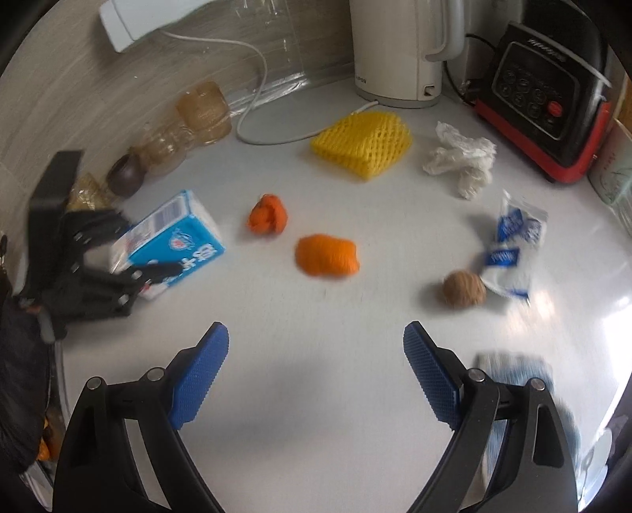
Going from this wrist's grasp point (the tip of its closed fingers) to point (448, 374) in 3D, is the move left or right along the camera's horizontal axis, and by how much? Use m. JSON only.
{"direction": "right", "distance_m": 0.045}

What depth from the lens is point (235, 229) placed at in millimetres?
240

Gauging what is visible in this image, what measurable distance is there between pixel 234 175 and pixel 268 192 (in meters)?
0.06

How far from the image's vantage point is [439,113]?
11.21 inches

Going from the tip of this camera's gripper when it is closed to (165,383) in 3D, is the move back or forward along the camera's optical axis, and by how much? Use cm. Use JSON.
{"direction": "back", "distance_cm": 6.5}

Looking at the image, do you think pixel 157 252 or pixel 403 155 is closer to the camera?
pixel 157 252

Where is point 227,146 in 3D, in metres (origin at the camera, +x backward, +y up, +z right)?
(-0.320, 0.171, -0.131)

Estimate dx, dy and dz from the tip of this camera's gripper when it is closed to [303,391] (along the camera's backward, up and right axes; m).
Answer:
(-0.032, -0.060, -0.009)

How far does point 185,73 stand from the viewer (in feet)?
0.85

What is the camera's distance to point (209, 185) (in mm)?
283

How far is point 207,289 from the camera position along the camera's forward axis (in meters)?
0.21

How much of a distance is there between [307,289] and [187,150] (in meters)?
0.31

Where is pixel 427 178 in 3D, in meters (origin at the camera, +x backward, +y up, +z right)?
(-0.229, 0.087, 0.120)

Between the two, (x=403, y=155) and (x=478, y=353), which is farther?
(x=403, y=155)

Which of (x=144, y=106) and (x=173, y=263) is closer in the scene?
(x=173, y=263)

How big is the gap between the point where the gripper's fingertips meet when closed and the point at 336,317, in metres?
0.06

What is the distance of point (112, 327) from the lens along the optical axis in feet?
0.70

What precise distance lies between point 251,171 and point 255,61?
0.23 metres

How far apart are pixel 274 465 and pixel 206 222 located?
0.21m

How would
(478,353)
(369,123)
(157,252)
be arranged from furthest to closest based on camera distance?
(369,123) > (157,252) > (478,353)

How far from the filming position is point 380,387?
0.15 meters

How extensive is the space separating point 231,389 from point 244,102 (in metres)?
0.43

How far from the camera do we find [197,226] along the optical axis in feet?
0.61

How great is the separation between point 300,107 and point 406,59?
18.6cm

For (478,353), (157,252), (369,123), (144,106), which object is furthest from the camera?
(144,106)

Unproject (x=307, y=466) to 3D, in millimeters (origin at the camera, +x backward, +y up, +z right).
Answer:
(-132, -152, -6)

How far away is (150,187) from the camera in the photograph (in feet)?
1.05
